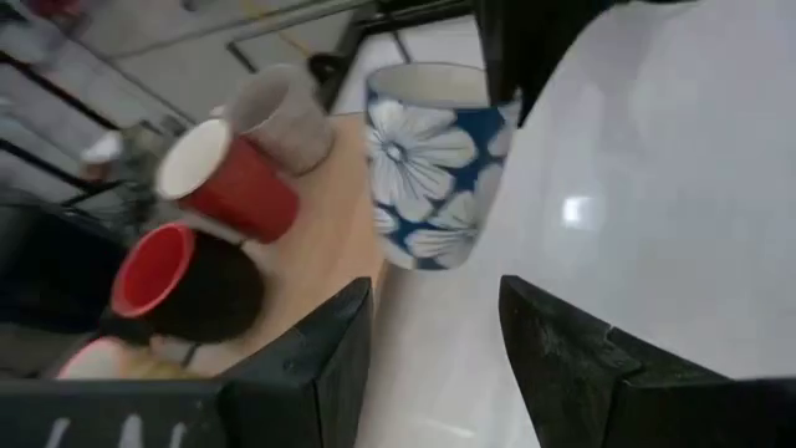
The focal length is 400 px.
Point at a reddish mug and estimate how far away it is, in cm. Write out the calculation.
Position in the image: (217, 176)
Endpoints: (215, 218), (249, 142)
Apparent size = sqrt((249 - 215)^2 + (218 - 142)^2) = 83 px
Real size ≈ 8.1 cm
Distance = focal length * real size / apparent size = 400 * 8.1 / 83 = 39.0 cm
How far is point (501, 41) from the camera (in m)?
0.20
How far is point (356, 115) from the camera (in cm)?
50.5
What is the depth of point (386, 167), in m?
0.21
